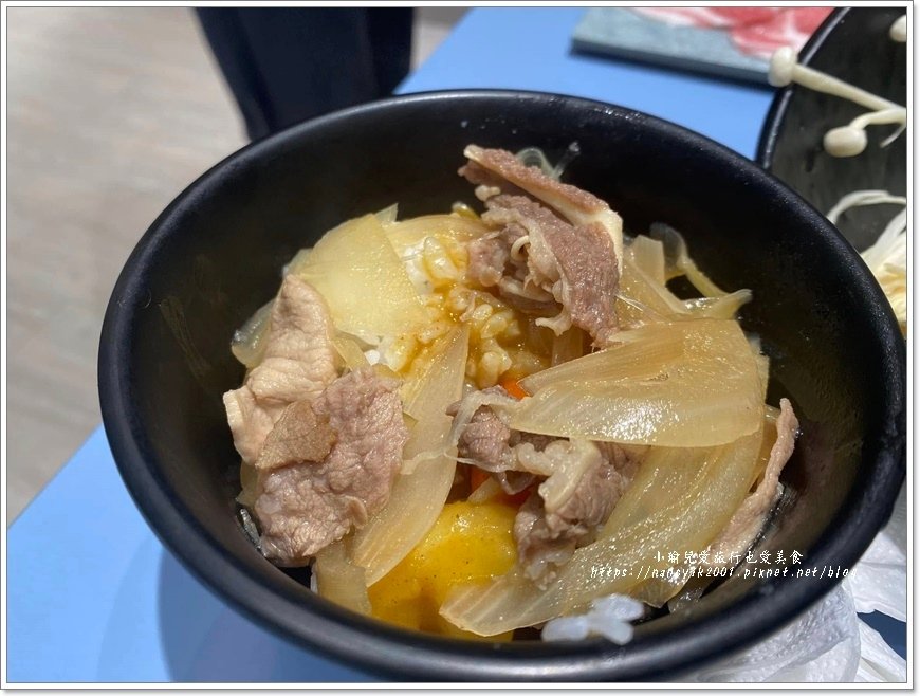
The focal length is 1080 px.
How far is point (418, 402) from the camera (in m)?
0.184
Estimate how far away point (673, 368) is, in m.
0.178
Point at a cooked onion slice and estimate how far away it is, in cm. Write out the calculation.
Pixel: (625, 539)
Edges: (473, 632), (761, 438)
Size in pixels = √((761 - 473)² + (632 - 438)²) = 347 px
Physical size ≈ 5.4 cm
Distance = focal length · physical size / size in pixels = 1080 · 5.4 / 347 = 16.8 cm
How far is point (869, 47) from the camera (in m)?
0.273
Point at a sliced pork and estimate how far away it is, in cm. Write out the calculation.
Pixel: (545, 244)
Edges: (471, 145), (612, 333)
Size in pixels = √((612 - 471)² + (333 - 145)²) = 235 px
Physical size ≈ 4.2 cm
Distance = focal length · physical size / size in pixels = 1080 · 4.2 / 235 = 19.3 cm
